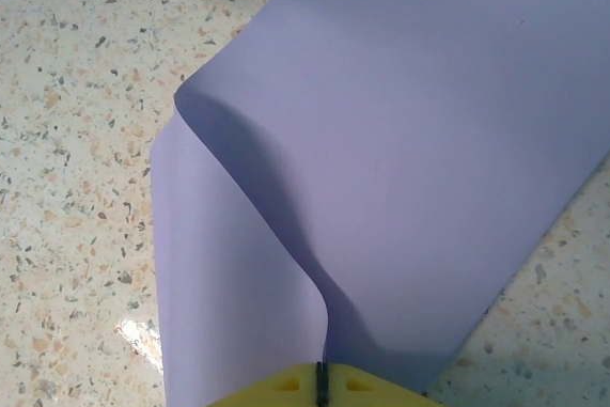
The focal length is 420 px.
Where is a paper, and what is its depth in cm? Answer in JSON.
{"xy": [424, 131], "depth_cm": 10.8}
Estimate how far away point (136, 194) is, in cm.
12.2
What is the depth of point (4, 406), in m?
0.12
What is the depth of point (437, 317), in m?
0.10
